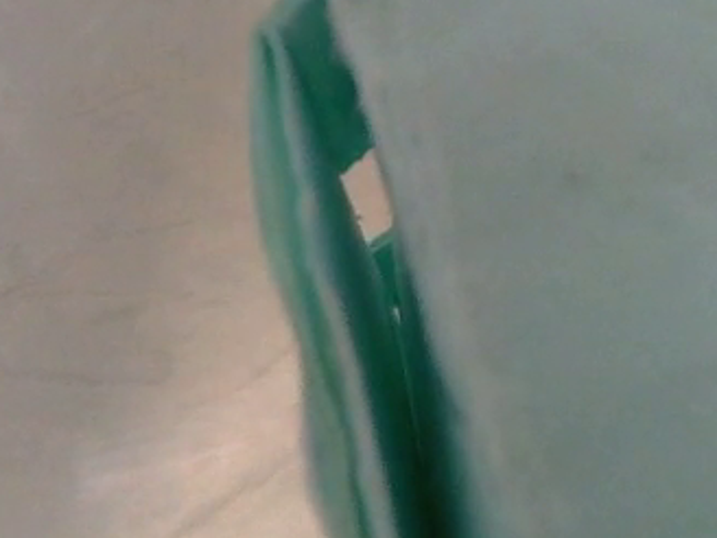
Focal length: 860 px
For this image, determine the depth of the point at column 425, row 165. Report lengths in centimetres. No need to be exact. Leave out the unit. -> 20
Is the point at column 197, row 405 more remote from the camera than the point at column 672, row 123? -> yes
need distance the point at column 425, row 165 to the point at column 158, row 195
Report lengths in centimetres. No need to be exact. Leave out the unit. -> 7
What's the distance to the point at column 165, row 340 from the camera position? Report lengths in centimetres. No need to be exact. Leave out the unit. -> 24
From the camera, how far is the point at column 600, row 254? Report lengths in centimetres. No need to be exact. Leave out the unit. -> 19
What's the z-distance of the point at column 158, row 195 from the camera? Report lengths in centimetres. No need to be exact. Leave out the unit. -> 23
